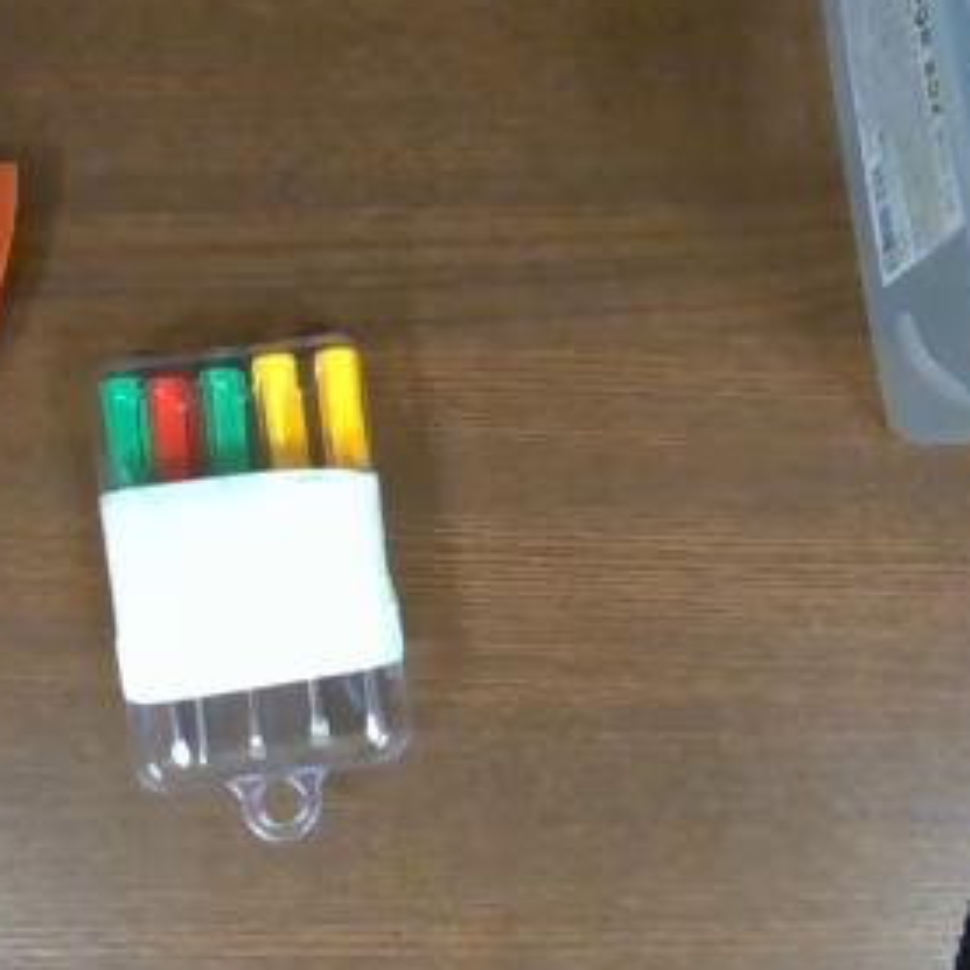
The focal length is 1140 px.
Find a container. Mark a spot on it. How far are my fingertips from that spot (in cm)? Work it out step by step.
Where the fingertips would meet: pixel (453, 959), depth: about 9.5 cm
Container: pixel (257, 607), depth: about 28.2 cm
Forward = object depth - fingertip depth = 28.2 - 9.5 = 18.7 cm
Right of the fingertips: about -5.0 cm
Down from the fingertips: about -2.1 cm
Straight-line distance = sqrt(forward^2 + right^2 + down^2) = sqrt(18.7^2 + (-5.0)^2 + (-2.1)^2) = 19.5 cm
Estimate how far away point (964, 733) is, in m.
0.308
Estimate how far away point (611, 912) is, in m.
0.309
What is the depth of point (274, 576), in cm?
28.3
